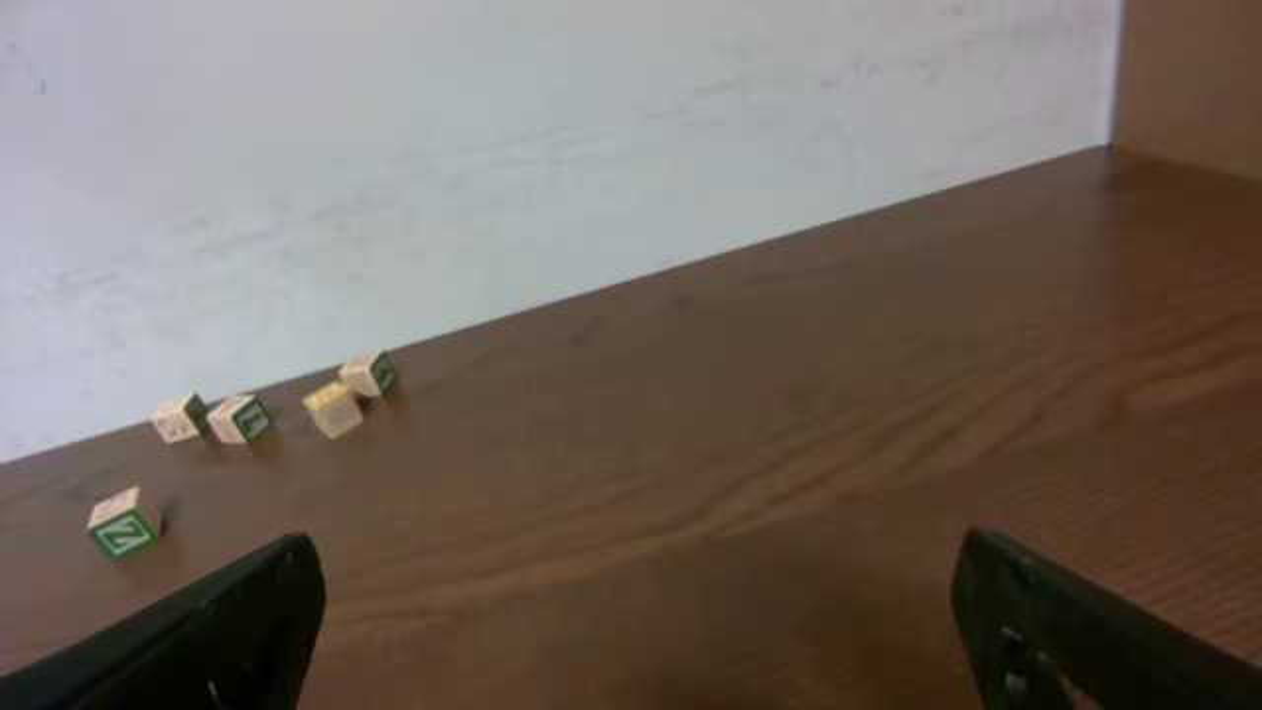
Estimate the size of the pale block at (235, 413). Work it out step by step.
True size: about 4.0 cm
Edge pixels: (226, 399), (252, 438)
Apparent size = sqrt((252 - 226)^2 + (438 - 399)^2) = 47 px
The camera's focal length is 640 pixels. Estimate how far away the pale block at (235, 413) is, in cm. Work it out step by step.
Depth = focal length * true size / apparent size = 640 * 4.0 / 47 = 54.5 cm
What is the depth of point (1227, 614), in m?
0.234
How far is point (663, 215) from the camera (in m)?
0.603
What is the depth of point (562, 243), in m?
0.596
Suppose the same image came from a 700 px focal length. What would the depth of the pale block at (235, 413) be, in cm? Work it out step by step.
Depth = focal length * true size / apparent size = 700 * 4.0 / 47 = 59.6 cm
